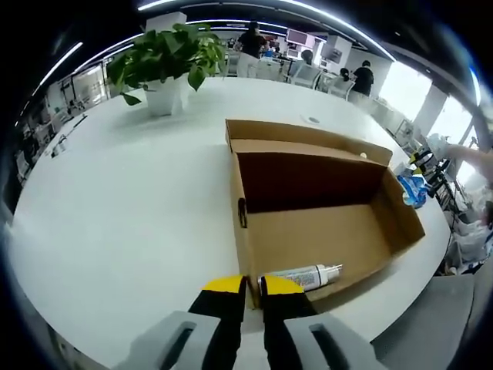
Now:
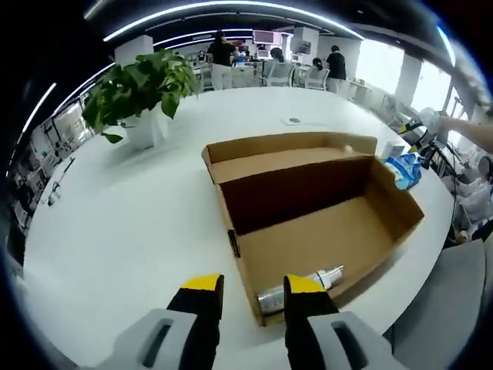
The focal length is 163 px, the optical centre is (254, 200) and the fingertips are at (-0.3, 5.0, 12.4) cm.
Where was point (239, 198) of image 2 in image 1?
[254, 173]
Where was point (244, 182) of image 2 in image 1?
[262, 157]
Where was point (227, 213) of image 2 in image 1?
[241, 183]
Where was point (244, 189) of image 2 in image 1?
[261, 165]
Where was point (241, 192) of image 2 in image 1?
[257, 167]
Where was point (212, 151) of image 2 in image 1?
[231, 127]
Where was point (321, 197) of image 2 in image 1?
[330, 195]
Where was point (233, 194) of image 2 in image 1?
[249, 167]
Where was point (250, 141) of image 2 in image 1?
[271, 126]
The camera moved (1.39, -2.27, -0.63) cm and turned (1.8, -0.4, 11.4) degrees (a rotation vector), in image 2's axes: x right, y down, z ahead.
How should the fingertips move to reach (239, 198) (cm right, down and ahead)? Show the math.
Same point in image 1: (254, 173)
Lens distortion: small
Corrected for the turn = (254, 173) rotated by (-1.8, 0.4, -11.4) degrees = (250, 179)
Disparity in y = 179 − 198 = -19 px
Pixels from centre = 179 − 200 = -21 px
Depth = (focal length × move down − pixels from centre × move ahead) ÷ disparity = (163 × (-2.27) − (-21) × (-0.63)) ÷ (-19) = (-370.01 − 13.23) ÷ (-19) = -383.24 ÷ (-19) = 20.2 cm
Right of the camera = (x − centre x) × depth ÷ focal length = (239 − 254) × 20.2 ÷ 163 = -1.9 cm
Down from the camera = (y − centre y) × depth ÷ focal length = (198 − 200) × 20.2 ÷ 163 = -0.2 cm
Offset = (right, down, depth) − fingertips = (-1.9, -0.2, 20.2) − (-0.3, 5.0, 12.4) = (-1.6, -5.2, 7.8) cm
If I closed now, would that point be between the fingertips? no
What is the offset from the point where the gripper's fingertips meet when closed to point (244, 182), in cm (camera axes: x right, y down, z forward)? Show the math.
Same point in image 1: (262, 157)
Lens distortion: small
Corrected for the turn = (262, 157) rotated by (-1.8, 0.4, -11.4) degrees = (255, 162)
Disparity in y = 162 − 182 = -20 px
Pixels from centre = 162 − 200 = -38 px
Depth = (focal length × move down − pixels from centre × move ahead) ÷ disparity = (163 × (-2.27) − (-38) × (-0.63)) ÷ (-20) = (-370.01 − 23.94) ÷ (-20) = -393.95 ÷ (-20) = 19.7 cm
Right of the camera = (x − centre x) × depth ÷ focal length = (244 − 254) × 19.7 ÷ 163 = -1.2 cm
Down from the camera = (y − centre y) × depth ÷ focal length = (182 − 200) × 19.7 ÷ 163 = -2.2 cm
Offset = (right, down, depth) − fingertips = (-1.2, -2.2, 19.7) − (-0.3, 5.0, 12.4) = (-0.9, -7.2, 7.3) cm
If I closed now, would that point be between the fingertips? no
